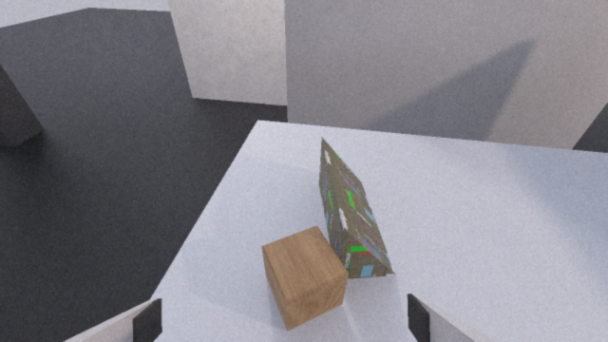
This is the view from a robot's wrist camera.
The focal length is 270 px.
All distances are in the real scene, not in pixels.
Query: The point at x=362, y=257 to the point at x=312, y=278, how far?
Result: About 6 centimetres.
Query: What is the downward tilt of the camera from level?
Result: About 39 degrees.
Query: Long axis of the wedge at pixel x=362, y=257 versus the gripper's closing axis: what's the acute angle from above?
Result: About 86 degrees.
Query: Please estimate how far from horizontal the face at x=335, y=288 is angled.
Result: About 90 degrees.
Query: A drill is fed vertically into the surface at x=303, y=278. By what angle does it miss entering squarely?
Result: About 0 degrees.
